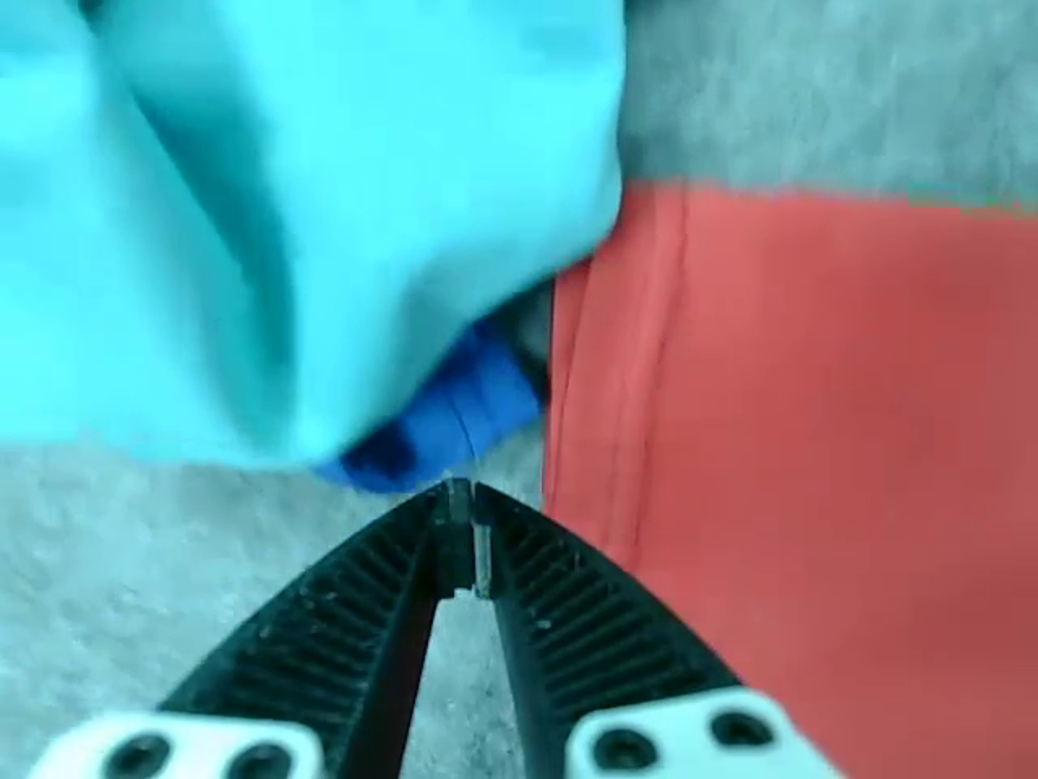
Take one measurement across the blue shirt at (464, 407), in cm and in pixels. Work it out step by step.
Physical size ≈ 3.9 cm
Edges: (375, 491), (520, 356)
Apparent size = √((520 - 375)² + (491 - 356)²) = 198 px
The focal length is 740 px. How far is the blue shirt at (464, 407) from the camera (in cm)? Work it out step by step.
Depth = focal length × physical size / apparent size = 740 × 3.9 / 198 = 14.6 cm
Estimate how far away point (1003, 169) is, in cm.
15.2
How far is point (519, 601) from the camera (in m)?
0.098
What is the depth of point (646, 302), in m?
0.156
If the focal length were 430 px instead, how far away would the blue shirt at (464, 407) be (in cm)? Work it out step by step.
Depth = focal length × physical size / apparent size = 430 × 3.9 / 198 = 8.5 cm
